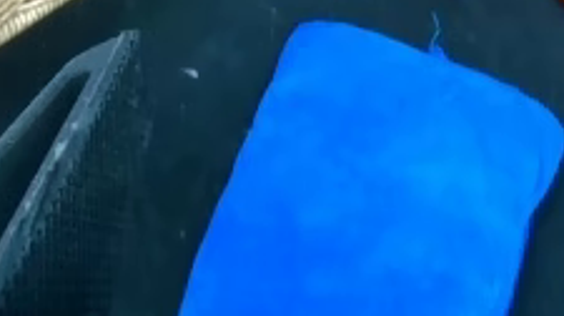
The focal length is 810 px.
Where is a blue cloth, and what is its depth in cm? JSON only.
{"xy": [352, 287], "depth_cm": 28.0}
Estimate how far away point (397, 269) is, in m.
0.289
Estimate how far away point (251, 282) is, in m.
0.277
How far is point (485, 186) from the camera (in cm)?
32.0
